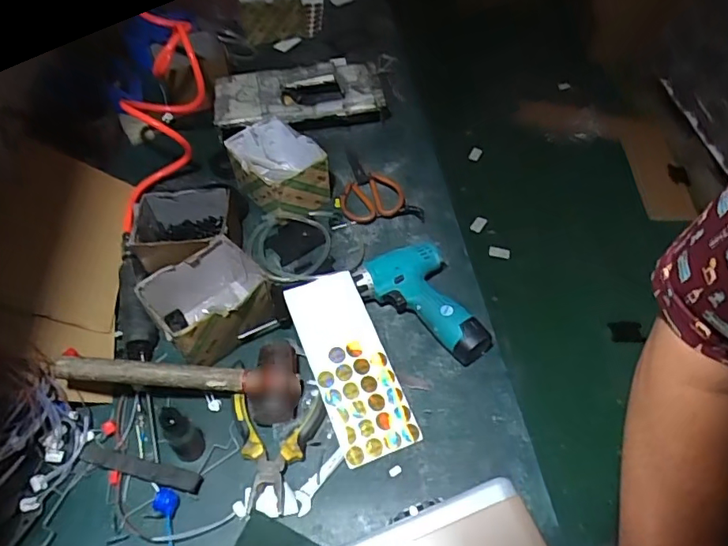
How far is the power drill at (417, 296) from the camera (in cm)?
72.9
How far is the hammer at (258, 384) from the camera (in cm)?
64.0
